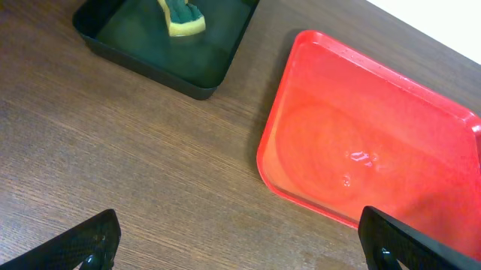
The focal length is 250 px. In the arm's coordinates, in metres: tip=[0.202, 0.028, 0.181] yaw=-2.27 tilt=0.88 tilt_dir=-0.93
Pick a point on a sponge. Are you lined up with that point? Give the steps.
Sponge: pixel (184, 17)
Going straight down, the gripper lands at: (191, 230)
Offset right in the image ≈ -0.036 m
Offset up in the image ≈ 0.276 m
Image right, in the arm's axes = (cos(yaw), sin(yaw)) = (cos(-2.27), sin(-2.27)) = (-0.644, -0.765)
Image up, in the arm's axes = (-sin(yaw), cos(yaw)) = (0.765, -0.644)
Move = offset right · image right + offset up · image up = -0.036 · (-0.644, -0.765) + 0.276 · (0.765, -0.644) = (0.234, -0.150) m
New position = tip + move = (0.202, 0.028) + (0.234, -0.150) = (0.436, -0.122) m
Distance to move = √(0.234² + (-0.150)²) = 0.278 m
Lined up (within 0.02 m)? 0.278 ≥ 0.02, so no
